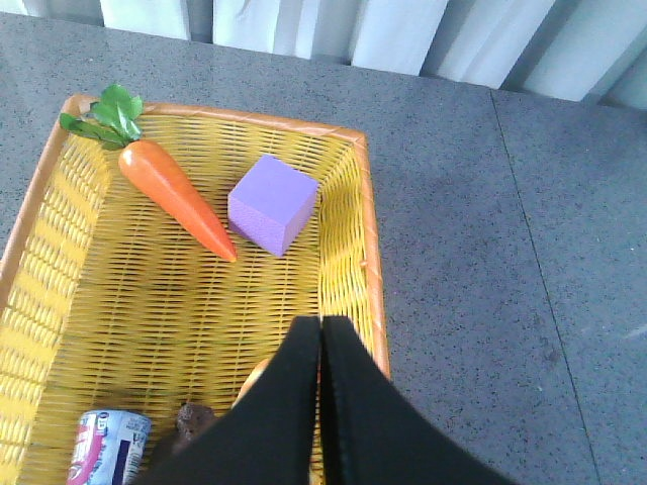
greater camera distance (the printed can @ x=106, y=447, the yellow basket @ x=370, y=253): the yellow basket
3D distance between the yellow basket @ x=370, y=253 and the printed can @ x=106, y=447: 24.5 cm
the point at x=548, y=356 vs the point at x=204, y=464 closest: the point at x=204, y=464
